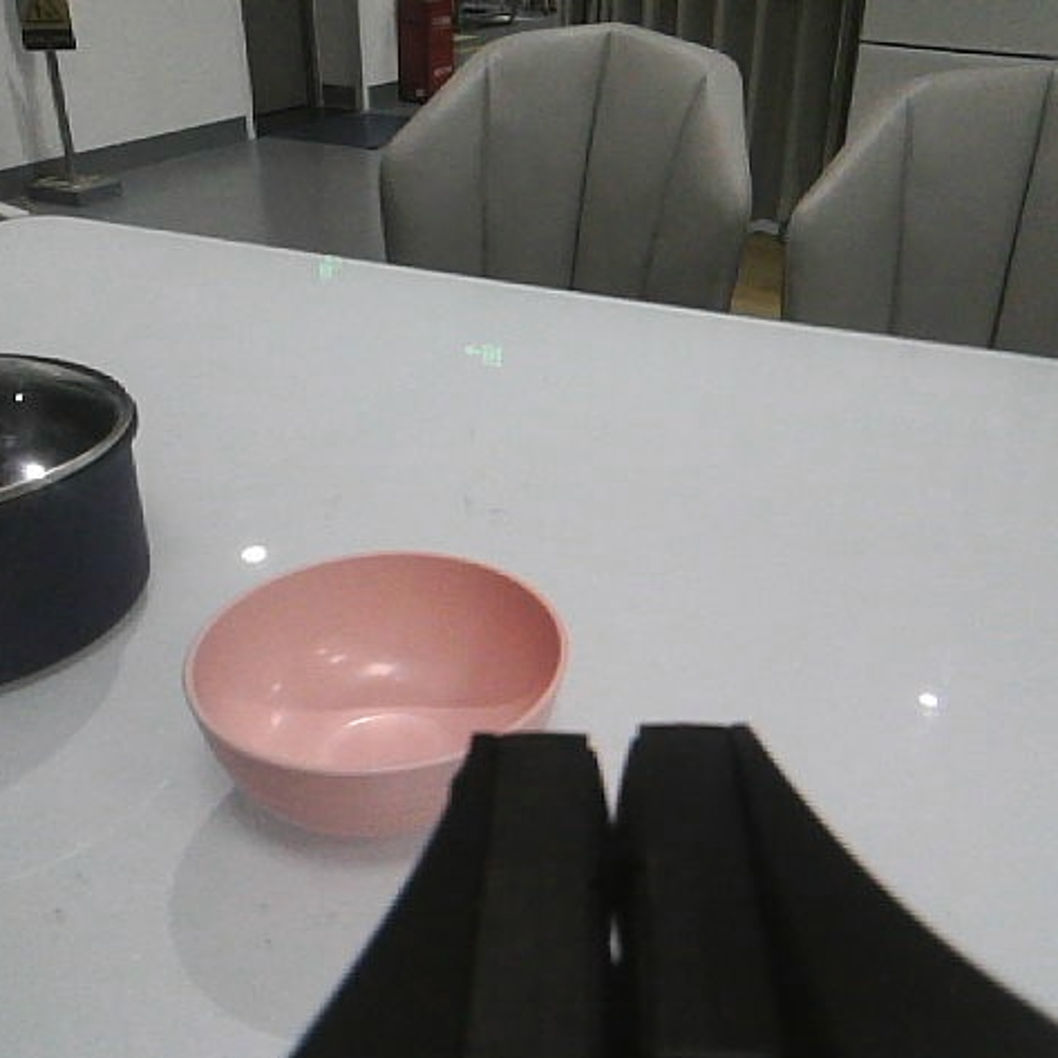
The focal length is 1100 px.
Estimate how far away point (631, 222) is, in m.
1.345
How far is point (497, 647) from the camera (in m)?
0.443
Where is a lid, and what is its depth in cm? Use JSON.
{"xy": [14, 423], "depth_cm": 49.3}
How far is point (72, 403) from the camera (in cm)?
50.8
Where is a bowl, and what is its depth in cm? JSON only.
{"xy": [341, 687], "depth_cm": 43.8}
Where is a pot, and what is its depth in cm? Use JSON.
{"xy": [14, 553], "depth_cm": 43.0}
